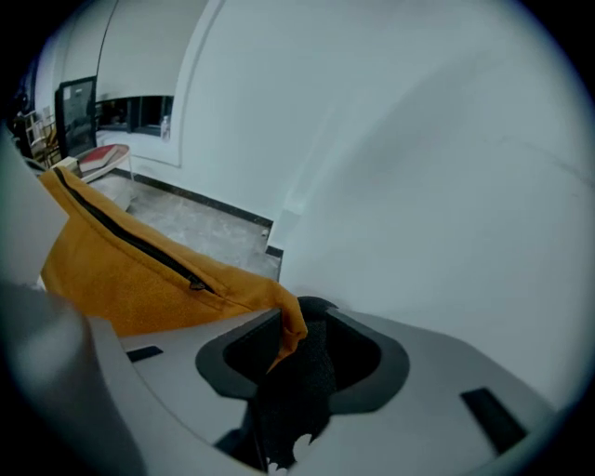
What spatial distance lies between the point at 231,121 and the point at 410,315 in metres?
1.030

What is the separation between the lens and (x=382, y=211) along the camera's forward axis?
0.683ft

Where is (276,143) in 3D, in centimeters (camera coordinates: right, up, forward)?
(-13.5, 52.8, 68.8)

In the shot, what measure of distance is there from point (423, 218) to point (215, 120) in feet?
3.411

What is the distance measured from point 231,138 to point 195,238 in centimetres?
65.4

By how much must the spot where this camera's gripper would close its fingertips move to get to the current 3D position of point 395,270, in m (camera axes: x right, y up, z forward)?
(0.128, 0.013, 0.051)

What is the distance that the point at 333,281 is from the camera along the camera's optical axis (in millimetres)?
275

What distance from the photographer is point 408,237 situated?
0.152m

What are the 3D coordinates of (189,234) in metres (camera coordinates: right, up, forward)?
(-0.727, 0.024, 0.774)

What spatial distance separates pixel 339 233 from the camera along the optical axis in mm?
311

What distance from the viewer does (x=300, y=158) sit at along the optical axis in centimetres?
73.2

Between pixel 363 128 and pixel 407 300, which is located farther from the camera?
pixel 363 128

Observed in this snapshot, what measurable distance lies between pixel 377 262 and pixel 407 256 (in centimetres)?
4.7

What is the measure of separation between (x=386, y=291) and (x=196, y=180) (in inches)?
47.66

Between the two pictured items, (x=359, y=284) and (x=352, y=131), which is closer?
(x=359, y=284)

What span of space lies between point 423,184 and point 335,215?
8.93 inches

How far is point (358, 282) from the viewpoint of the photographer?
0.211 meters

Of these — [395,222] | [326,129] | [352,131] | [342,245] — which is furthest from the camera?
[326,129]

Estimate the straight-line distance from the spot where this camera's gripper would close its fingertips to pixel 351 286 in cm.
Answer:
15.0

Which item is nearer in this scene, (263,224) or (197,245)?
(197,245)

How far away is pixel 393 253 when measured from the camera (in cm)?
16.8

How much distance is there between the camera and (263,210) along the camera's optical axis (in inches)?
37.72

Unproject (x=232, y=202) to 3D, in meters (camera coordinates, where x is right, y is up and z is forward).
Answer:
(-0.490, 0.262, 0.938)

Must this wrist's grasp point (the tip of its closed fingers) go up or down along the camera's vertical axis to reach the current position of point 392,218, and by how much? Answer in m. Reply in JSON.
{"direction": "up", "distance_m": 0.083}

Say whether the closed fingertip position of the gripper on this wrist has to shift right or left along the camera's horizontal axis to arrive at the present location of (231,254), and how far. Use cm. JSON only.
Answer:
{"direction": "left", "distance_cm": 42.0}

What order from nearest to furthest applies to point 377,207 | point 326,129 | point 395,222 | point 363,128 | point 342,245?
1. point 395,222
2. point 377,207
3. point 342,245
4. point 363,128
5. point 326,129

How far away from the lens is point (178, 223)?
2.570ft
